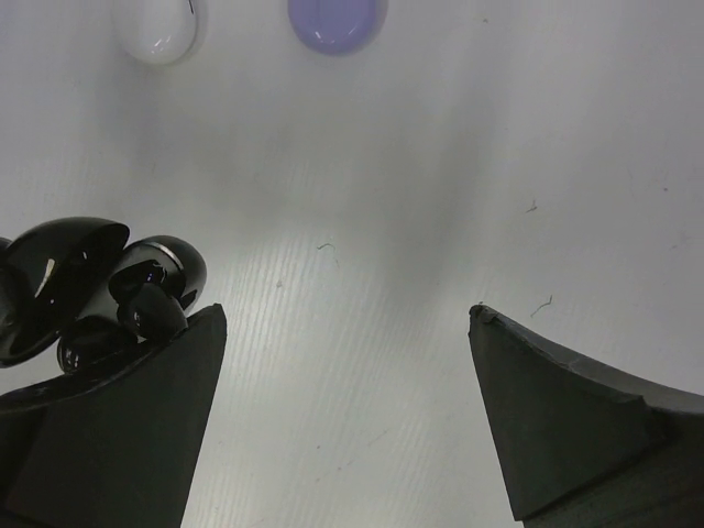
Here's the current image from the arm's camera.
[request] Which of these two is further from the camera: the spot at column 212, row 307, the spot at column 512, row 151?
[reply] The spot at column 512, row 151.
[request] How far is the spot at column 125, row 495 from me, looking through this camera?
[reply] 3.3 in.
[request] Of the two, the spot at column 468, row 158 and the spot at column 515, row 364, which is closest to the camera?
[reply] The spot at column 515, row 364.
[request] Estimate depth: the spot at column 476, row 507.
[reply] 11.1 in.
